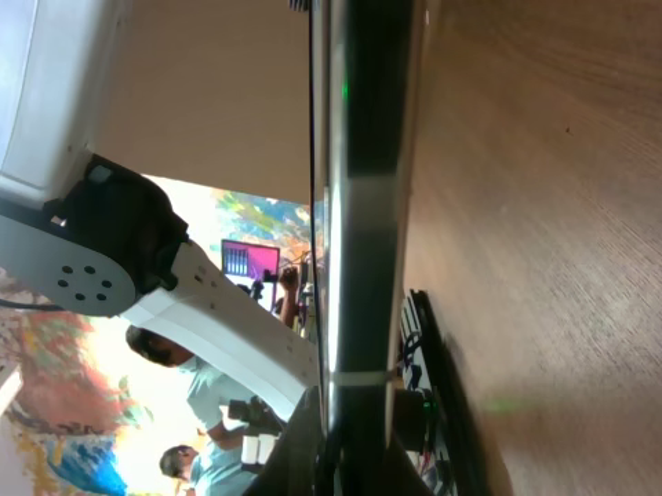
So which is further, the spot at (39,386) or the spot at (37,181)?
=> The spot at (39,386).
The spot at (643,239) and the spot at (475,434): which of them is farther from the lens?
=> The spot at (475,434).
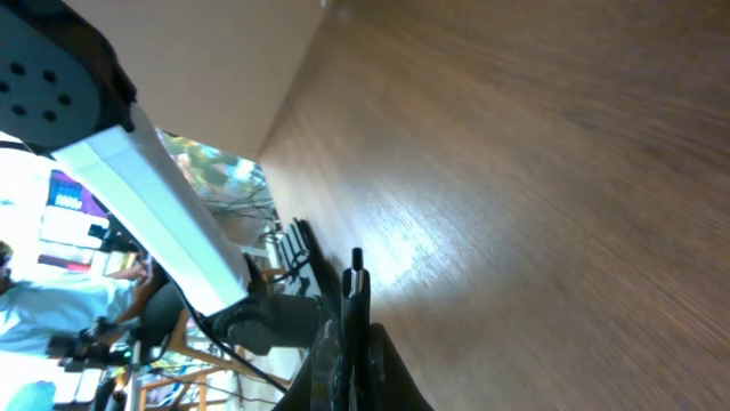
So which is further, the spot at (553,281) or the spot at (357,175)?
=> The spot at (357,175).
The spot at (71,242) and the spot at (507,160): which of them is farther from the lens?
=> The spot at (71,242).
